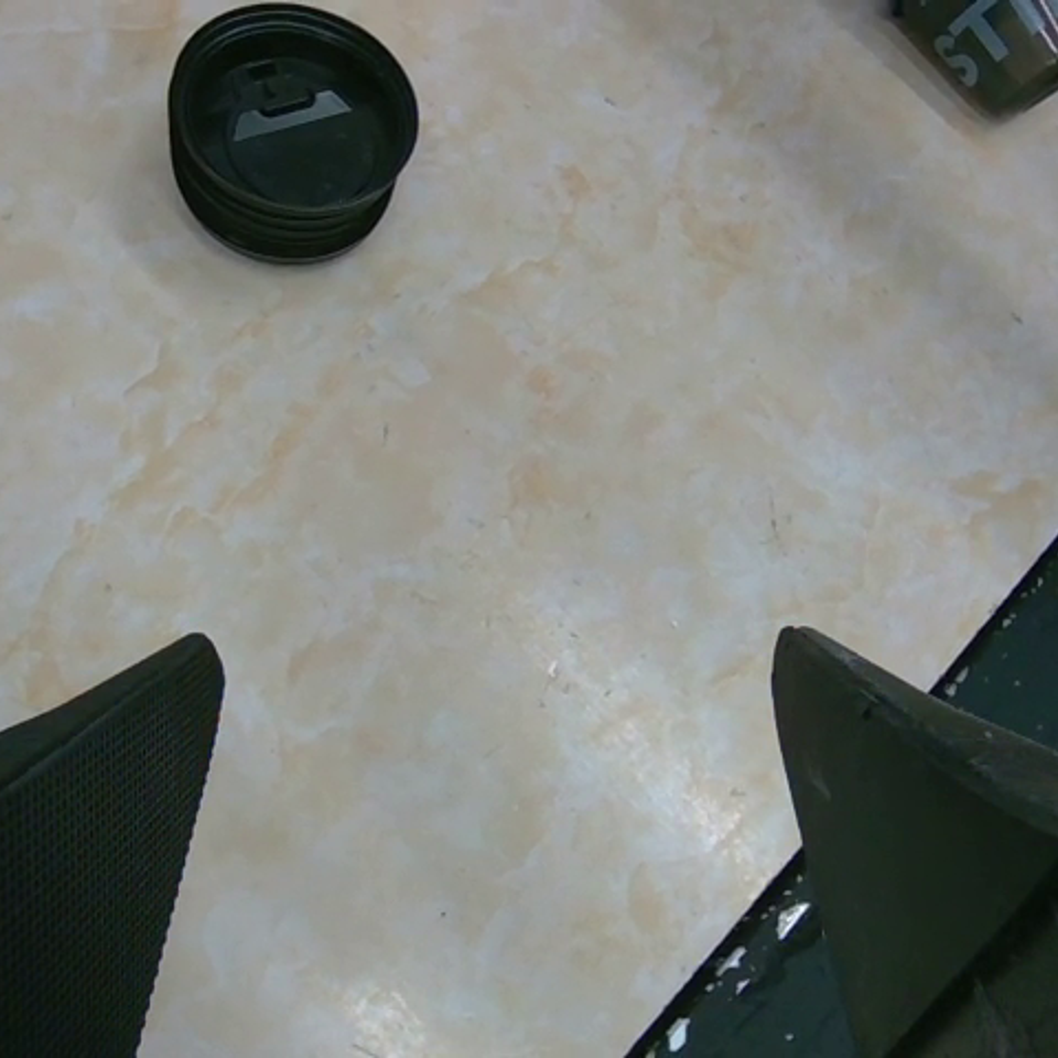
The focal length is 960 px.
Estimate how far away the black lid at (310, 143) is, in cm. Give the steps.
True span ≈ 8.9 cm
Opposite edges: (171, 80), (394, 181)
Span in pixels = √((394 − 171)² + (181 − 80)²) = 245 px
Depth = focal length × true span ÷ span in pixels = 960 × 8.9 ÷ 245 = 34.9 cm
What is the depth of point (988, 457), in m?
0.453
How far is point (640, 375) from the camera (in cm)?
42.5
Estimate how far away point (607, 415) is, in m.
0.415
